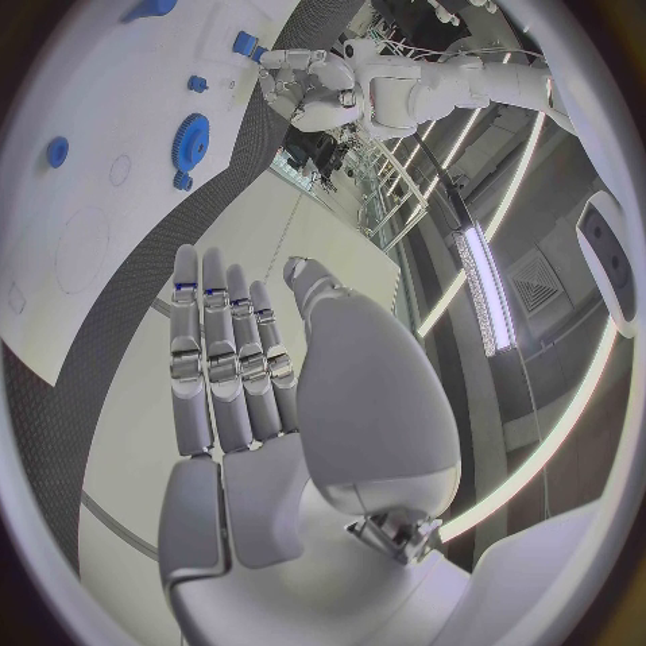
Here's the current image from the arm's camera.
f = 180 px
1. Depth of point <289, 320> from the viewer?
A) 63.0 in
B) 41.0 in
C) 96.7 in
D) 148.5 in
B
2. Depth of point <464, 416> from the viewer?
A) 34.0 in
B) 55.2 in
B
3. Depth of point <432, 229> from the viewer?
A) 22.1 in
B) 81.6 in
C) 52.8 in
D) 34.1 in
B
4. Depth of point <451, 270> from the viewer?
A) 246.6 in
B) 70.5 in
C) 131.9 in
B
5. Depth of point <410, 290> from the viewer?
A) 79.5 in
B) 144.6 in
A
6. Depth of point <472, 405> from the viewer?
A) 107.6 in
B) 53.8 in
B
